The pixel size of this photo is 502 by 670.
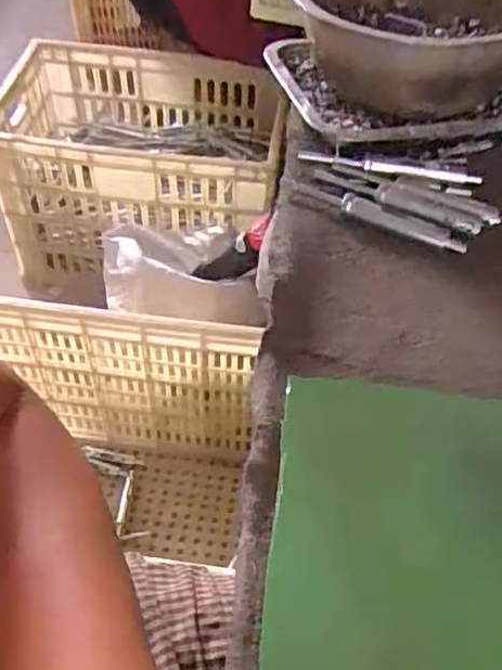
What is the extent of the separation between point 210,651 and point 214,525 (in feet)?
1.83

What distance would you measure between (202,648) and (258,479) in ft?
0.47

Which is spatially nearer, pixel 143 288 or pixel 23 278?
pixel 143 288

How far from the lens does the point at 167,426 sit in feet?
3.38

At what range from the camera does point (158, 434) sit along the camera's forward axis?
104.7 cm

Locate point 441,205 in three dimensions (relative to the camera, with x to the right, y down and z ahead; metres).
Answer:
(0.156, -0.101, 0.560)

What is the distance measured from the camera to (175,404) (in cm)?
99.0

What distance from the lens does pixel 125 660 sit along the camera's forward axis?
240 mm

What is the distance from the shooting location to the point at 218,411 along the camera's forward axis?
3.239 feet

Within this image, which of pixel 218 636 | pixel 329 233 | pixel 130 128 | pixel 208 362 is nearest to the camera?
pixel 218 636

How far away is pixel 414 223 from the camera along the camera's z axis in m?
0.55

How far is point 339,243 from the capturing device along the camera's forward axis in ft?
1.75

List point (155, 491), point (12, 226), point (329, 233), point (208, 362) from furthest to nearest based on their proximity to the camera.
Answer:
point (12, 226), point (155, 491), point (208, 362), point (329, 233)

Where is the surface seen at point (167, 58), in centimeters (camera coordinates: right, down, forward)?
(-15.8, -50.9, 135.0)

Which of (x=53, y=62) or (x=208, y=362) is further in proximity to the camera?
(x=53, y=62)

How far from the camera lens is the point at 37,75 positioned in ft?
4.40

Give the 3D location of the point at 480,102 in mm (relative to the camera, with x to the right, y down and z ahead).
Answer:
(199, -195, 609)

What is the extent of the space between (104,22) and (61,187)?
71.4cm

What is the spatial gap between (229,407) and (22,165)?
0.56 meters

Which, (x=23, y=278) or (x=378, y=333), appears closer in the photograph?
(x=378, y=333)

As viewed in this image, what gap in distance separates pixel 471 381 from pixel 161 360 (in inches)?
21.76

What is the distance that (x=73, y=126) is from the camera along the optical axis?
1392 mm

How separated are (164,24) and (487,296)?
122.3 centimetres
